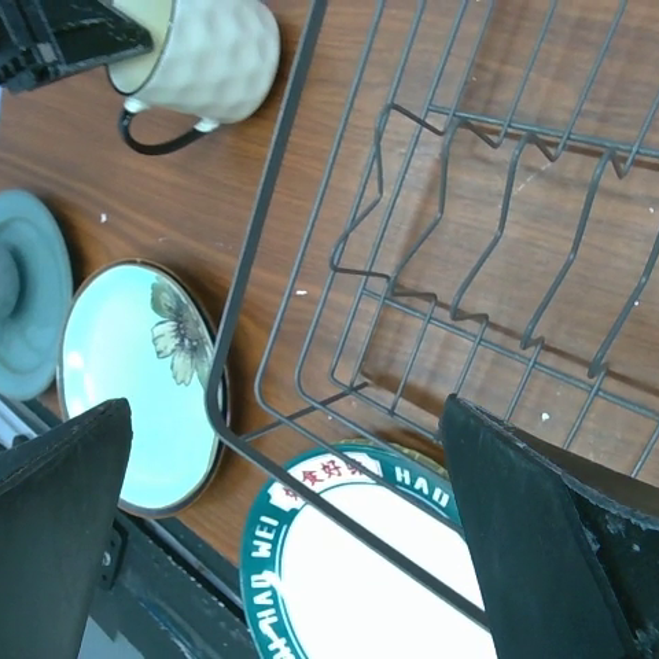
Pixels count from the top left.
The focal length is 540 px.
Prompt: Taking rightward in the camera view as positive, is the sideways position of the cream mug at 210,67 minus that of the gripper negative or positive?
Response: negative

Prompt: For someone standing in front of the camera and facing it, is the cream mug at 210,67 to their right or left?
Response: right

